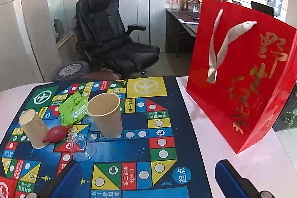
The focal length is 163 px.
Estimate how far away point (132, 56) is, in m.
1.462
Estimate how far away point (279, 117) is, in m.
1.124
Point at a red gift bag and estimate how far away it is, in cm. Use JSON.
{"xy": [244, 79], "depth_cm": 26.5}
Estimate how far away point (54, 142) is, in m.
0.370
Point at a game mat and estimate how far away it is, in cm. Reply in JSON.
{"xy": [152, 169], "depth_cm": 32.0}
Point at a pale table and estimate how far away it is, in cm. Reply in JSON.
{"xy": [244, 164], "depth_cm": 31.2}
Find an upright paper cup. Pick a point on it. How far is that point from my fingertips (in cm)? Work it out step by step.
Where the fingertips would meet: at (150, 160), depth: about 12.9 cm
Upright paper cup: at (106, 115), depth: about 31.3 cm
Ahead = object depth - fingertip depth = 31.3 - 12.9 = 18.4 cm
Right of the fingertips: about -8.5 cm
Down from the fingertips: about -3.6 cm
Total distance = sqrt(ahead^2 + right^2 + down^2) = sqrt(18.4^2 + (-8.5)^2 + (-3.6)^2) = 20.6 cm
